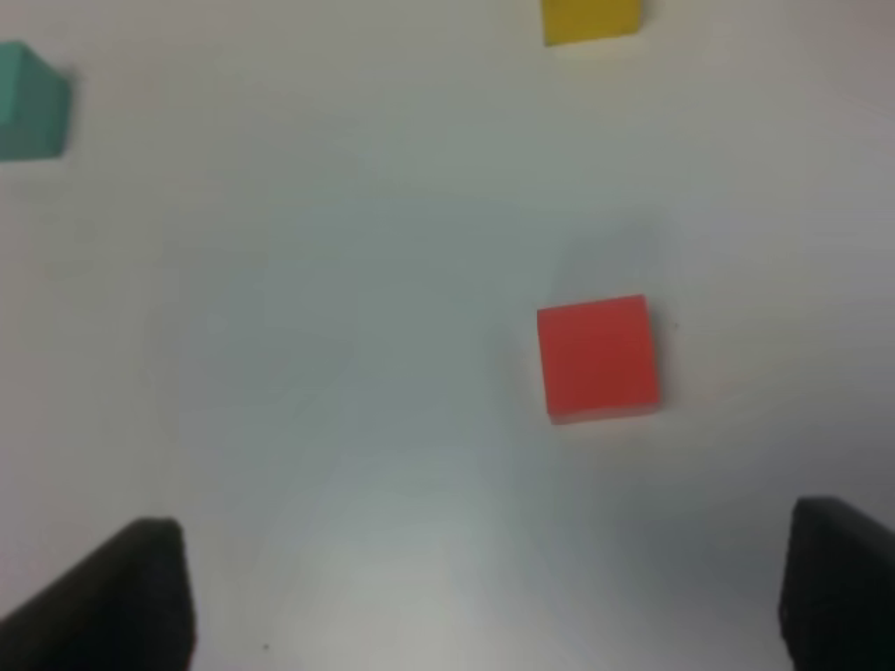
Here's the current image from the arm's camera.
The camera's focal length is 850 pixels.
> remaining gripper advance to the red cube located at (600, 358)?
18.0 cm
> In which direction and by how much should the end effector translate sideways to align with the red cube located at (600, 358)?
Right: 5.7 cm
